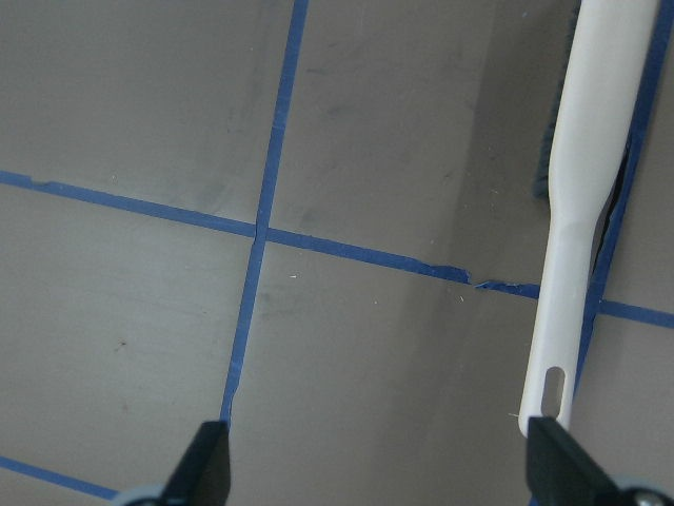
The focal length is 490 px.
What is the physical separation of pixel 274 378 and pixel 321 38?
0.823 feet

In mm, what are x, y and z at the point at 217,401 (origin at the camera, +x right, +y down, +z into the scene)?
(-98, 118, 379)

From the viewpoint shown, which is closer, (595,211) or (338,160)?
(595,211)

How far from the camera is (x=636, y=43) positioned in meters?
0.266

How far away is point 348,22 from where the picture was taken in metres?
0.337

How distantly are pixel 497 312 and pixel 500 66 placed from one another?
168 millimetres

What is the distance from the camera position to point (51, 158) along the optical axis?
0.378 metres

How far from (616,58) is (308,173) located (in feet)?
0.661

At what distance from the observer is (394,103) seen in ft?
1.111

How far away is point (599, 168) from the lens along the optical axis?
27.3 centimetres

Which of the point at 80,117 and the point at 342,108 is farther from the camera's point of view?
the point at 80,117

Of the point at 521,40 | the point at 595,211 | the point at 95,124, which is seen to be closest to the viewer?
the point at 595,211

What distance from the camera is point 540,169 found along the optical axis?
1.079ft

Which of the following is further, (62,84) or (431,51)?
(62,84)

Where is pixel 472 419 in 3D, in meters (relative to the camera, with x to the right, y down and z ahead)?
(0.094, 0.122, 0.353)

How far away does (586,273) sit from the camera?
0.893ft

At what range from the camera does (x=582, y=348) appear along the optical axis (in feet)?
1.100

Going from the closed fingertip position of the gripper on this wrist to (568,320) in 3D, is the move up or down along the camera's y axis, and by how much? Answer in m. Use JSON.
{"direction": "up", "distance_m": 0.021}

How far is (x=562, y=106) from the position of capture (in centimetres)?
27.8

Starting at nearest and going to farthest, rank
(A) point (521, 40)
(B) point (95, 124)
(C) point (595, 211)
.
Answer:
(C) point (595, 211)
(A) point (521, 40)
(B) point (95, 124)

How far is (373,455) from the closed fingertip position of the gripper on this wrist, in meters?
0.227

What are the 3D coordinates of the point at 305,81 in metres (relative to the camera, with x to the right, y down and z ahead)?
(-0.026, -0.119, 0.346)

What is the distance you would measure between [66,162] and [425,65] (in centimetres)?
28.1

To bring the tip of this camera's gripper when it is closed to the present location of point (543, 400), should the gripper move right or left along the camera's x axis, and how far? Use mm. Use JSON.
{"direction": "right", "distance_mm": 97}

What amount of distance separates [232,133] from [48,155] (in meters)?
0.150

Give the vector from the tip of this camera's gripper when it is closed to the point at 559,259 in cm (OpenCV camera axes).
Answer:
(11.1, -5.4, 11.3)

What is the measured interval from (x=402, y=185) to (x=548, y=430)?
23.0 cm
